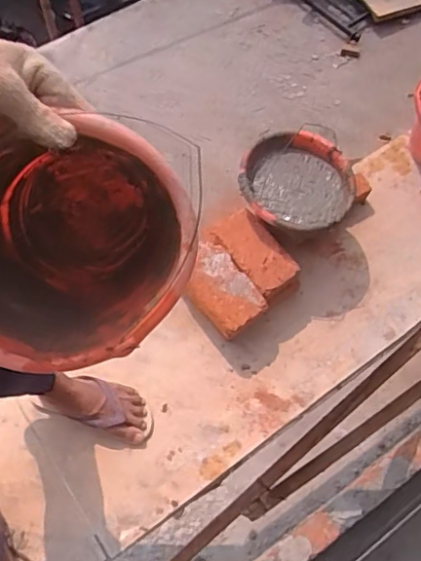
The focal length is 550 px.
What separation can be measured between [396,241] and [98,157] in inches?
34.11

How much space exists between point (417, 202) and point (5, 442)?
106.4 cm

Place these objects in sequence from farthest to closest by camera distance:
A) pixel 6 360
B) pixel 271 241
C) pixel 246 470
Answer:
pixel 246 470 > pixel 271 241 > pixel 6 360

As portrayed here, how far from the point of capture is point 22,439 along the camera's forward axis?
109.2 centimetres

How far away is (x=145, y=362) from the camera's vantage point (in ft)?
3.76

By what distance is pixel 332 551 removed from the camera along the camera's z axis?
77.06 inches

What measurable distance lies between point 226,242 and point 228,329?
193mm

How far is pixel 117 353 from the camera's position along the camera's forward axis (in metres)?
0.53

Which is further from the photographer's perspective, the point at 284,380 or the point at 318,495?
the point at 318,495

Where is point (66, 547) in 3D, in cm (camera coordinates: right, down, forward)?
(-26.2, 48.9, 100.3)

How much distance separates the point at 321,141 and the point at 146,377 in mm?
621

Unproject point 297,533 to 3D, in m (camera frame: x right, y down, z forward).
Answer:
(0.300, 0.871, 1.853)

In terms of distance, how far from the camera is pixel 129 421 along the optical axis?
107.6cm

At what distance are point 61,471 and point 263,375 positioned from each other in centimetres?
44.1

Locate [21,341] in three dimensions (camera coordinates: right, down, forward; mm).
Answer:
(-187, 61, 553)

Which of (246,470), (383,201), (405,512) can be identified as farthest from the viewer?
(246,470)

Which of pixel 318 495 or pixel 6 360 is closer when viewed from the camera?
pixel 6 360

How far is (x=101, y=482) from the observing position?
1.06 m

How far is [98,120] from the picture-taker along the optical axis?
468mm

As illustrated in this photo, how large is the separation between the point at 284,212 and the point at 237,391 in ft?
1.25

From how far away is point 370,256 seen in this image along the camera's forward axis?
1.26 meters

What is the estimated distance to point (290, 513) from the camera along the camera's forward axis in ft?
6.82

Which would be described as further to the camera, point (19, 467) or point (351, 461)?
point (351, 461)
